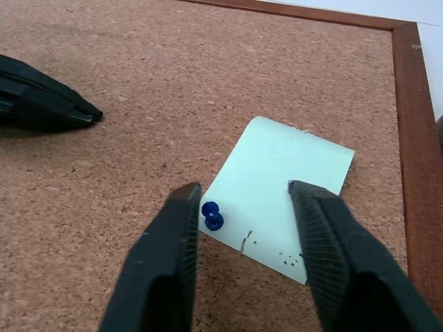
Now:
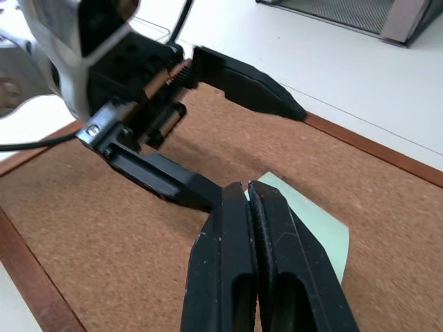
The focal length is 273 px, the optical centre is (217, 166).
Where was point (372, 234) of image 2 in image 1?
[271, 67]
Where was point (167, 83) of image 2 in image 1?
out of view
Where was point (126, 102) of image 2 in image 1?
out of view
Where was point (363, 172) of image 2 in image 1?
[250, 24]
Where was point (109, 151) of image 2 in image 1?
moved
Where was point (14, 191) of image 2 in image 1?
out of view
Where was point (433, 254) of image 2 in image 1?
[333, 69]
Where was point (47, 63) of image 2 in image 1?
out of view
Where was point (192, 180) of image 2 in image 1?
moved
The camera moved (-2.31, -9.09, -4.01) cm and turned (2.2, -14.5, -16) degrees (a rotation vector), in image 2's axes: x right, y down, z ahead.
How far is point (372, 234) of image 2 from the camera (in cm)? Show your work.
Match in image 1: (271, 67)
Lens distortion: small
Corrected for the turn = (271, 67) rotated by (-2.2, 14.5, 16) degrees = (373, 100)
Parallax in y = 100 − 234 = -134 px
Pixels from centre = 100 − 166 = -66 px
Depth = (focal length × move down − pixels from centre × move ahead) ÷ parallax = (273 × (-9.09) − (-66) × (-4.01)) ÷ (-134) = (-2481.57 − 264.66) ÷ (-134) = -2746.23 ÷ (-134) = 20.5 cm
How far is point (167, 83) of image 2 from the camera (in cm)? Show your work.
Match in image 1: out of view, so can't triangulate
Estimated depth ≈ 16.1 cm
